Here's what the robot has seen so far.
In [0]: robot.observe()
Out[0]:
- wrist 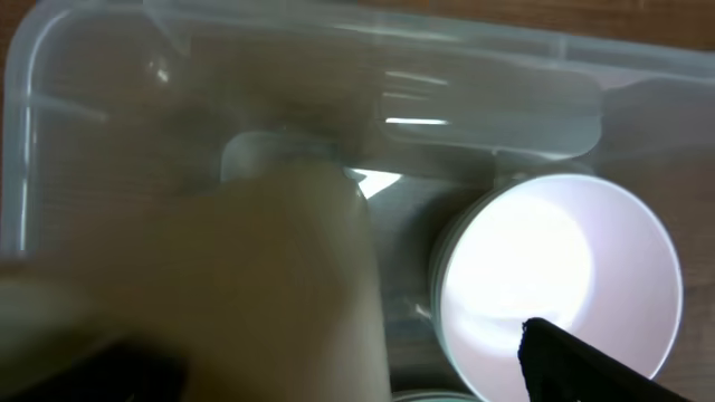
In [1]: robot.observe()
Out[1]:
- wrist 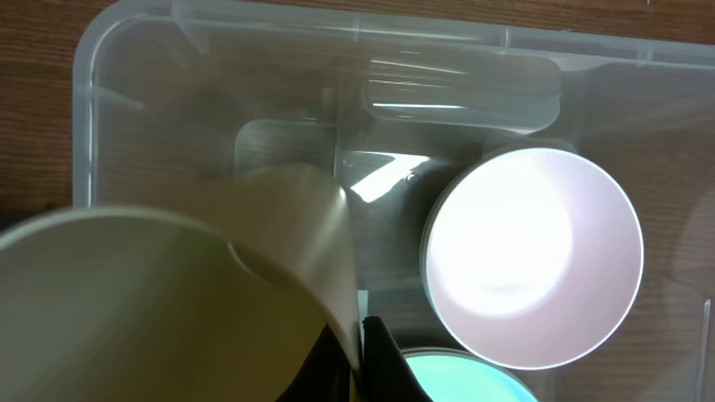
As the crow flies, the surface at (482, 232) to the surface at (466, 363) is 92 mm.
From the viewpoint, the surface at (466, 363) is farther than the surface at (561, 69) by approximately 104 mm.
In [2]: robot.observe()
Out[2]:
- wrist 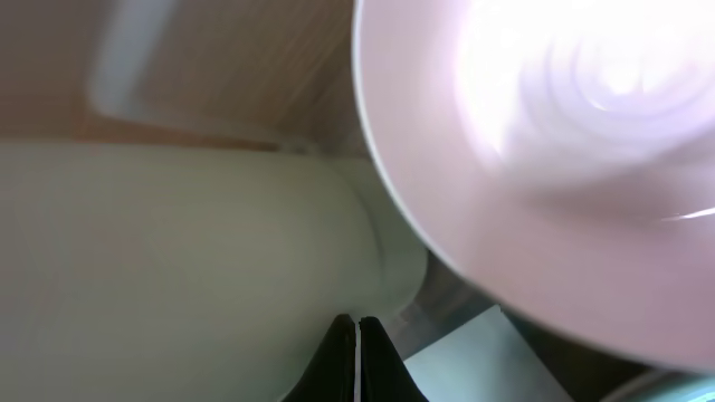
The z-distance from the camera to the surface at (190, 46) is 217 mm.
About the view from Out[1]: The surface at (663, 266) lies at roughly 276 mm from the camera.
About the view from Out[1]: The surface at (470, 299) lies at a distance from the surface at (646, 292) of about 163 mm.
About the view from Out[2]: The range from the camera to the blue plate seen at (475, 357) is 149 mm.
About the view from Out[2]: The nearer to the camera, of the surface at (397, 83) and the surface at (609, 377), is the surface at (397, 83).
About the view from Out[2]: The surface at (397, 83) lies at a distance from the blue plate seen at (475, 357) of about 118 mm.
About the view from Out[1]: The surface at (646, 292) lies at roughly 276 mm from the camera.
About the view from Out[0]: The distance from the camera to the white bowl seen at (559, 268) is 190 mm.
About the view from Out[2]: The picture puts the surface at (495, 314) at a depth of 143 mm.
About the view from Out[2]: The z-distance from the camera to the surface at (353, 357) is 77 mm.
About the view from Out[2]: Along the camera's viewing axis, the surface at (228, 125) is 209 mm out.
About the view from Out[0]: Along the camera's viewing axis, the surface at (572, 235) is 184 mm out.
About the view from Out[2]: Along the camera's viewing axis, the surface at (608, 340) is 68 mm out.
